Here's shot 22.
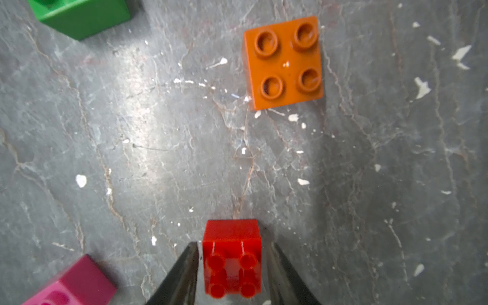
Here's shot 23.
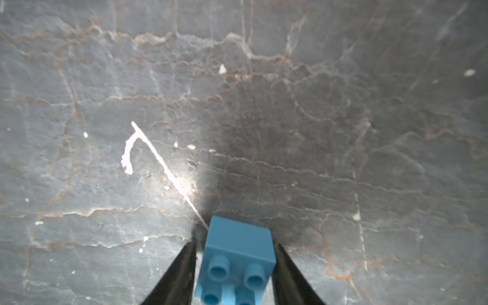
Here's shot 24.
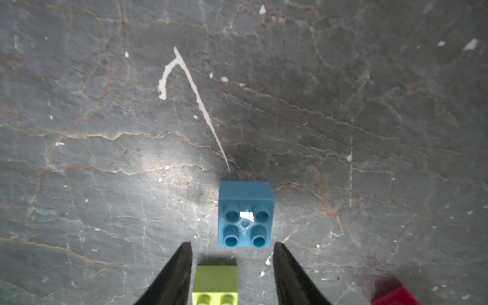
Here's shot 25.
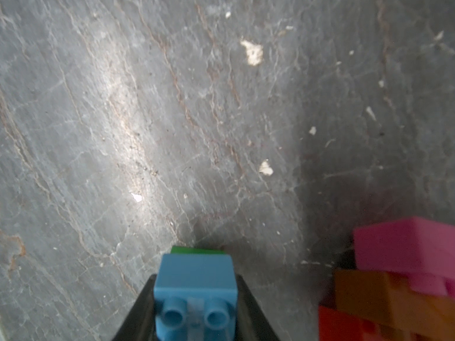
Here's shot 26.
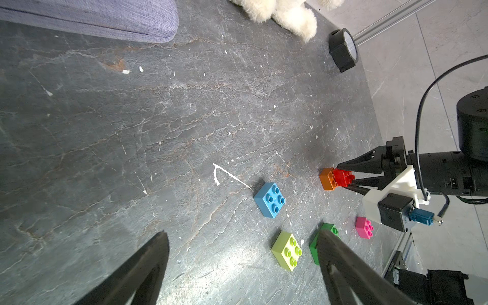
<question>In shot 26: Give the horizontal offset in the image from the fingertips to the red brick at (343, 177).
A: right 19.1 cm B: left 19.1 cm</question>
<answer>A: right 19.1 cm</answer>
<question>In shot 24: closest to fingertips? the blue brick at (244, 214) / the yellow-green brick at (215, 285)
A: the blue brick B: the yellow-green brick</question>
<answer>A: the blue brick</answer>
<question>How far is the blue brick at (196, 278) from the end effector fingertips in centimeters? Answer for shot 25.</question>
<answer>1.9 cm</answer>
